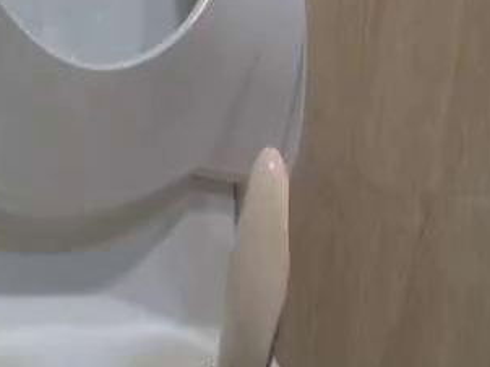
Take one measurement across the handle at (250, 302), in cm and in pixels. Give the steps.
Physical span ≈ 2.1 cm
Edges: (225, 299), (283, 306)
Span in the image = √((283 - 225)² + (306 - 299)²) = 58 px
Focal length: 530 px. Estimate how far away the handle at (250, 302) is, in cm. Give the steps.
Depth = focal length × physical span / span in the image = 530 × 2.1 / 58 = 19.2 cm
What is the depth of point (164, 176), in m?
0.353
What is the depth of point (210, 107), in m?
0.363
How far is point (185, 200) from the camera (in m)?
0.381
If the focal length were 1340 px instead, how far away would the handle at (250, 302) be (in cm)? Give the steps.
Depth = focal length × physical span / span in the image = 1340 × 2.1 / 58 = 48.5 cm
